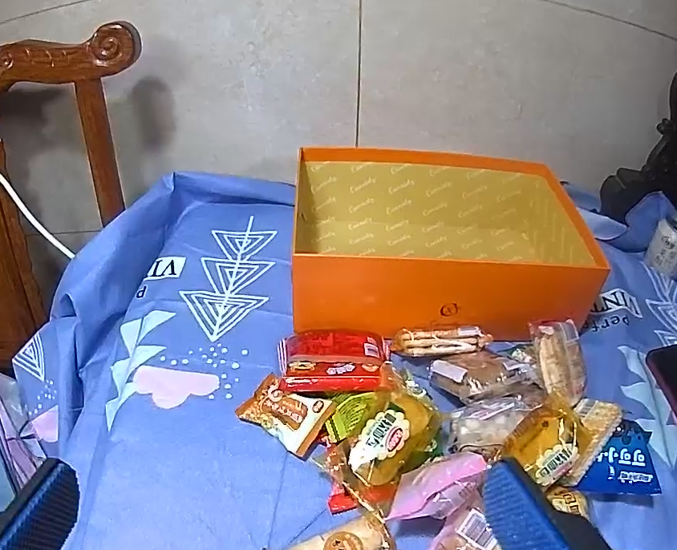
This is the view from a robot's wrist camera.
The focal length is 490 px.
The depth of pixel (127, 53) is 47.3 cm.
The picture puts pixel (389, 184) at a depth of 65.4 cm.
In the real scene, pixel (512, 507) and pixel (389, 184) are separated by 58.5 cm, point to point.
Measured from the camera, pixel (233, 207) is 71.3 cm away.
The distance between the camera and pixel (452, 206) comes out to 67.8 cm.
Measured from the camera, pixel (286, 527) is 37.6 cm away.
